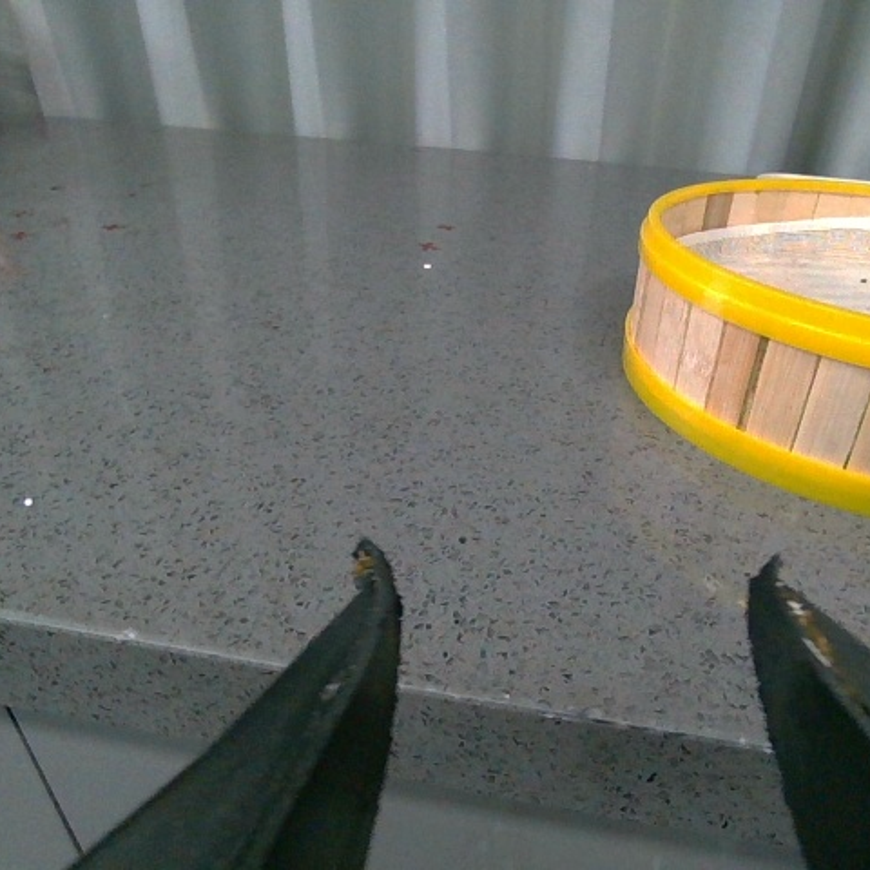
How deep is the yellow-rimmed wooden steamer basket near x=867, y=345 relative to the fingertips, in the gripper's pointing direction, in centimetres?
12.5 cm
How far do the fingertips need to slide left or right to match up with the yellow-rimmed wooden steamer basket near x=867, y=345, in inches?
Right: 4.0 in
